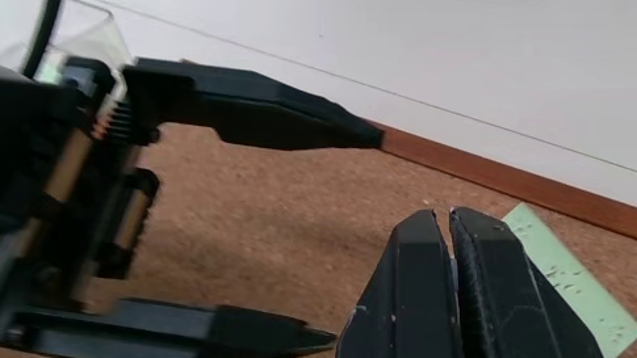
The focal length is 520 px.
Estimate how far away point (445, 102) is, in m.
0.32
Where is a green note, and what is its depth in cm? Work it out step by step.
Position in the image: (574, 286)
Opposite edges: (521, 204), (627, 349)
Span in the image = sqrt((627 - 521)^2 + (349 - 204)^2) = 180 px
Actual span: about 7.8 cm
Depth = focal length * actual span / span in the image = 520 * 7.8 / 180 = 22.5 cm
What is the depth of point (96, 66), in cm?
14.8
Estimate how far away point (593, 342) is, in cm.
6.5
